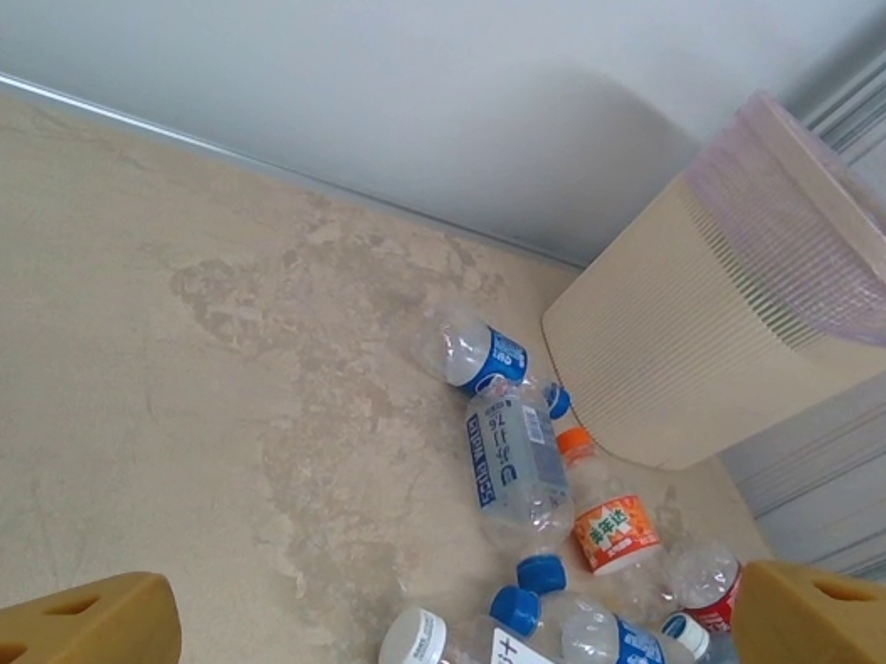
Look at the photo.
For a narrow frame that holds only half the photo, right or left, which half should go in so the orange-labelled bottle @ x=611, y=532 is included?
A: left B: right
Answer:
B
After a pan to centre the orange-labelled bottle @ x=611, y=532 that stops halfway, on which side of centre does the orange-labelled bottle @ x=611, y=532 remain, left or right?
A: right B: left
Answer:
A
